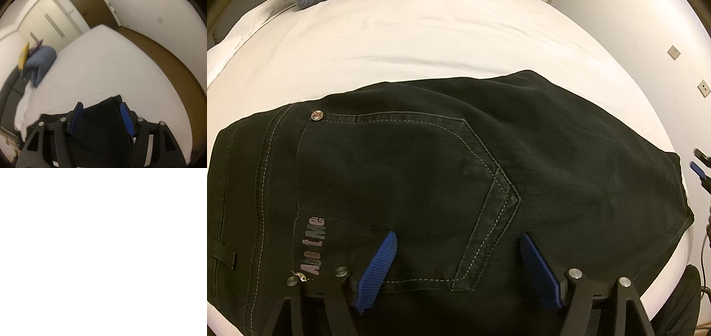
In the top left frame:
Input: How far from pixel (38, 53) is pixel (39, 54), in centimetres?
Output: That's roughly 1.7 centimetres.
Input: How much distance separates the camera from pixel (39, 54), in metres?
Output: It's about 0.560 metres away.
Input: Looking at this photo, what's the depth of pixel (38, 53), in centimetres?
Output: That's 54.8 centimetres.
